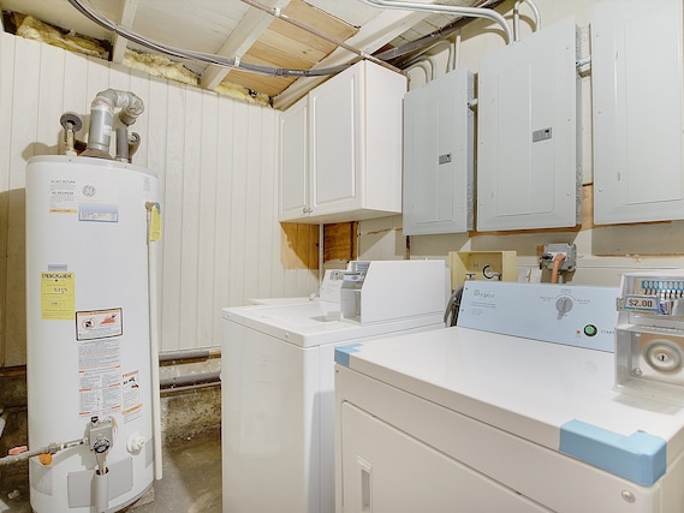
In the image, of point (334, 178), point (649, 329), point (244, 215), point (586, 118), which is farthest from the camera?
point (244, 215)

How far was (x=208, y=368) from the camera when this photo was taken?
8.13ft

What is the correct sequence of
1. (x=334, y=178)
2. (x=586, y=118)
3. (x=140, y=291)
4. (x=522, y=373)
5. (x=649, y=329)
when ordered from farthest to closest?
(x=334, y=178) > (x=140, y=291) > (x=586, y=118) > (x=522, y=373) > (x=649, y=329)

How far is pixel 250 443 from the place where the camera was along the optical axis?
147 centimetres

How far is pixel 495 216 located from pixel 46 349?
2.05 metres

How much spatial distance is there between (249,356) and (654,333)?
126 cm

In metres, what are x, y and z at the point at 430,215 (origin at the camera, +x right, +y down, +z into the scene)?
(0.47, -0.22, 1.97)

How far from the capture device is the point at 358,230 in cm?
265

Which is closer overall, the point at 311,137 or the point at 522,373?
the point at 522,373

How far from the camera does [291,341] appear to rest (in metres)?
1.24

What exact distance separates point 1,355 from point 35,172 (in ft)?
3.33

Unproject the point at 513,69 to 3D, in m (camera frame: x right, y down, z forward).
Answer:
(0.74, -0.81, 1.62)

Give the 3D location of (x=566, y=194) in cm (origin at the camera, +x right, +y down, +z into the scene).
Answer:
(87, -24, 146)

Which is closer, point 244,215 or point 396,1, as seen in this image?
point 396,1

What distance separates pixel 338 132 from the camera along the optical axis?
2.15 m

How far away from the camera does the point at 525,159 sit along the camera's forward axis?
158cm

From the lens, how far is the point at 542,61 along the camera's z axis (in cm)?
153

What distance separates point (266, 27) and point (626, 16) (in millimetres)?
1521

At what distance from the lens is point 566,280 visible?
155cm

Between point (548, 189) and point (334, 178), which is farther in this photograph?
point (334, 178)

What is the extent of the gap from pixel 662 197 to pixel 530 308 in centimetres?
56

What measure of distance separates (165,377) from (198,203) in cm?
114

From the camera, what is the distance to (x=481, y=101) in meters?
1.75
